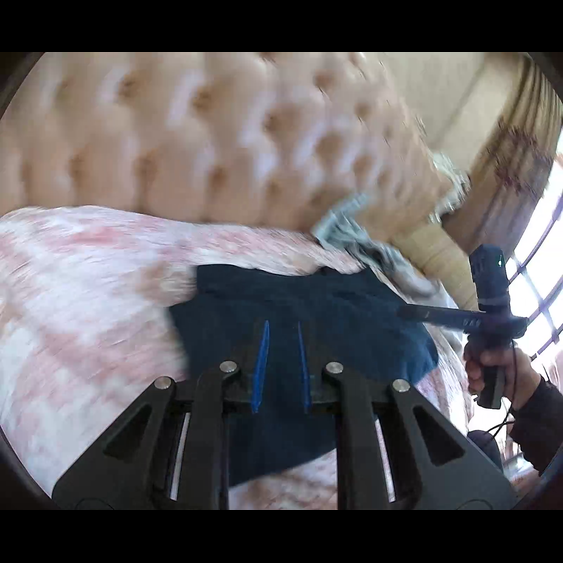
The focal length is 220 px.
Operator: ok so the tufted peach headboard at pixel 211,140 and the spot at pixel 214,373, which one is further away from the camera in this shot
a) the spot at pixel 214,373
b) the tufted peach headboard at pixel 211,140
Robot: b
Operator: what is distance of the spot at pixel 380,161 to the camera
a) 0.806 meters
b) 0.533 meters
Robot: b
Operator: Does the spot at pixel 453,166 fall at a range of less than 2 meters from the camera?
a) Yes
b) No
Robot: a
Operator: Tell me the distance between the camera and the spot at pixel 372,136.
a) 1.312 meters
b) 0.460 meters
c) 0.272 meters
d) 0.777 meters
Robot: b
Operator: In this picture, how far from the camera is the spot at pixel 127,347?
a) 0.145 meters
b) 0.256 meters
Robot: a
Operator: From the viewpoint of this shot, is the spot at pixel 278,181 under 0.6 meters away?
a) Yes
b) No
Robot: a
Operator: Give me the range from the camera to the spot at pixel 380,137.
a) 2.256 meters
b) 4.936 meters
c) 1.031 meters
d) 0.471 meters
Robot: d
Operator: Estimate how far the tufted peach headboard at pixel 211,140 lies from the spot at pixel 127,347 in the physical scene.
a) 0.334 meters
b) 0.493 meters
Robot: a
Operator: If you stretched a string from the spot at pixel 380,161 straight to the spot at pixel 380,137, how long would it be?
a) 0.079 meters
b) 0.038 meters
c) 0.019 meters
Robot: a
